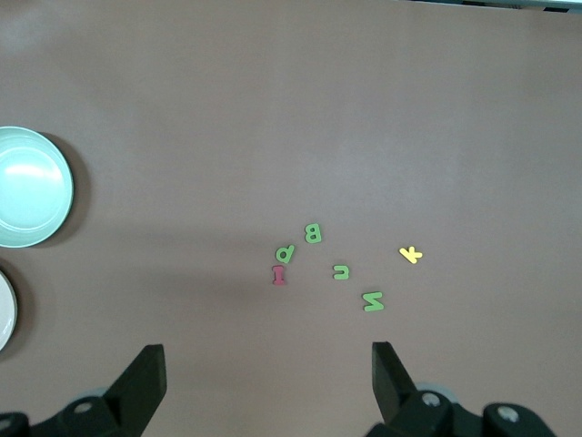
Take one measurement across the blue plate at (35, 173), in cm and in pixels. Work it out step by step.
Physical size ≈ 18.1 cm
Opposite edges: (36, 133), (36, 243)
Size in the image = 243 − 133 = 110 px
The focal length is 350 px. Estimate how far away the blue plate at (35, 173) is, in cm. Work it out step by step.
Depth = focal length × physical size / size in the image = 350 × 18.1 / 110 = 57.6 cm
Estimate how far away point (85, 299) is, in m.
0.60
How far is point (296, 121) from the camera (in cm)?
57.6
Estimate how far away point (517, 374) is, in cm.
58.5
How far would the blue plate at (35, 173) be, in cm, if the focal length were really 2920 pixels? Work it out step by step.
Depth = focal length × physical size / size in the image = 2920 × 18.1 / 110 = 480.5 cm
